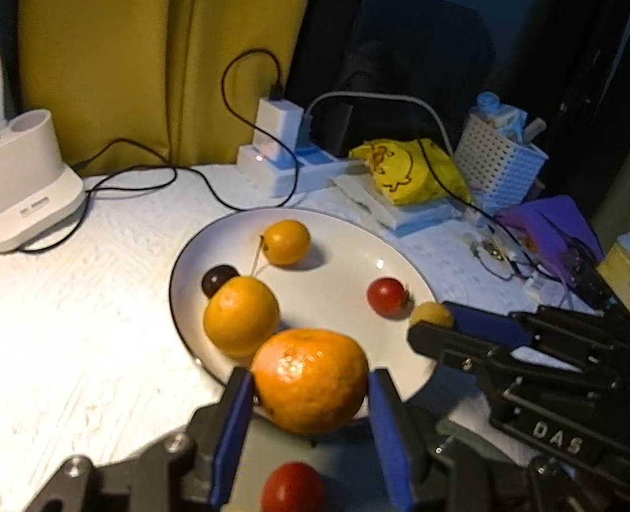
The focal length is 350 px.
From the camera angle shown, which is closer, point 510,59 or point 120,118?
point 120,118

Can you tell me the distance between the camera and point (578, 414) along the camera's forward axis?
0.086m

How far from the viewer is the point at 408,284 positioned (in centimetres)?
25.3

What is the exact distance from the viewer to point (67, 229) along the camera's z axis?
233 mm

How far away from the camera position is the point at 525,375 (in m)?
0.115

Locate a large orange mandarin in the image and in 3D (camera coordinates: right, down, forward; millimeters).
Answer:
(310, 388), at (-1, 41, 103)

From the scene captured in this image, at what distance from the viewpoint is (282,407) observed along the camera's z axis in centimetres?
10.4

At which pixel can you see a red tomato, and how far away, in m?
(291, 493), 0.119 m

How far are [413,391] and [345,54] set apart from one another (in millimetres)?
397

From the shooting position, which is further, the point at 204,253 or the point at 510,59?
the point at 510,59

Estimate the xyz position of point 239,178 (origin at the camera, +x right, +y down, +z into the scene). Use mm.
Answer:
(-77, -81, 352)

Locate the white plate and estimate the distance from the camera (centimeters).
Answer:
(390, 259), 26.9 centimeters

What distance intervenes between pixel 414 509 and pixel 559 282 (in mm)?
369

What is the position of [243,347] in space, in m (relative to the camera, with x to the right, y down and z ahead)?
(-0.037, 0.047, 0.172)

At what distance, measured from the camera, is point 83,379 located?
15.3cm

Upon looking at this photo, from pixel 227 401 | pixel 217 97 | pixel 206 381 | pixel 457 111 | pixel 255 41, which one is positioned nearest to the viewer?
pixel 227 401

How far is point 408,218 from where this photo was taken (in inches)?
13.41

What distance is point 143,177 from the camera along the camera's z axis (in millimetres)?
313

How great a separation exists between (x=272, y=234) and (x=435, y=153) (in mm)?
250

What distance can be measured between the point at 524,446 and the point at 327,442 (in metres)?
0.150
